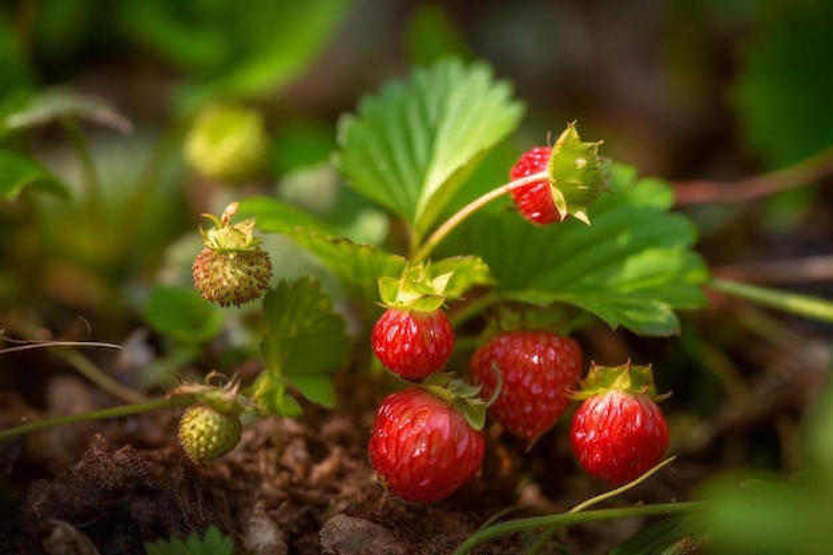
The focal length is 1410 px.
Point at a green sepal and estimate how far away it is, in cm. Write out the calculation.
Position in the image: (575, 175)
Endpoints: (572, 123), (579, 220)
Size in pixels = sqrt((579 - 572)^2 + (220 - 123)^2) = 97 px
Actual size ≈ 1.4 cm
Depth = focal length * actual size / size in pixels = 1410 * 1.4 / 97 = 20.4 cm
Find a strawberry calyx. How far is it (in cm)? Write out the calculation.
Position in the image: (619, 381)
Endpoints: (568, 393), (669, 391)
Size in pixels = sqrt((669 - 568)^2 + (393 - 391)^2) = 101 px
Actual size ≈ 1.4 cm
Depth = focal length * actual size / size in pixels = 1410 * 1.4 / 101 = 19.5 cm
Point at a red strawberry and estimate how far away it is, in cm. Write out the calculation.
Position in the image: (619, 425)
Endpoints: (615, 485), (622, 366)
Size in pixels = sqrt((622 - 615)^2 + (485 - 366)^2) = 119 px
Actual size ≈ 1.7 cm
Depth = focal length * actual size / size in pixels = 1410 * 1.7 / 119 = 20.1 cm
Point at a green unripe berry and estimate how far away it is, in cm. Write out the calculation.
Position in the image: (226, 143)
Endpoints: (185, 152), (266, 136)
Size in pixels = sqrt((266 - 185)^2 + (152 - 136)^2) = 83 px
Actual size ≈ 1.7 cm
Depth = focal length * actual size / size in pixels = 1410 * 1.7 / 83 = 28.9 cm
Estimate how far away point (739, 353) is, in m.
0.282
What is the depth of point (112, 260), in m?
0.297
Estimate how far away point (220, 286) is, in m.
0.195
